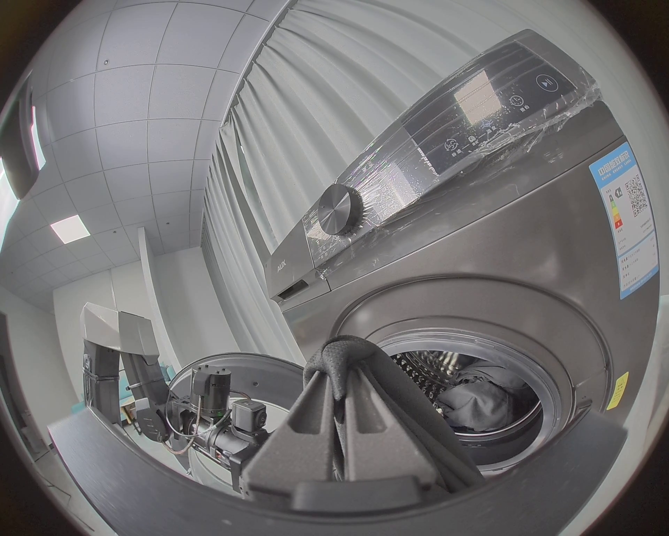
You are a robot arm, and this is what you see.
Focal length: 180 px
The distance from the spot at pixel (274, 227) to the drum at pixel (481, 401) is 1314mm.
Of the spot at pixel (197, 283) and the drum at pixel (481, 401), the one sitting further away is the spot at pixel (197, 283).
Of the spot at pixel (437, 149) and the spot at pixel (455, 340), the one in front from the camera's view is the spot at pixel (437, 149).
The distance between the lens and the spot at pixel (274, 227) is 1207mm.
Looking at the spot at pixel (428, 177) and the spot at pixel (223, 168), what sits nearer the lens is the spot at pixel (428, 177).
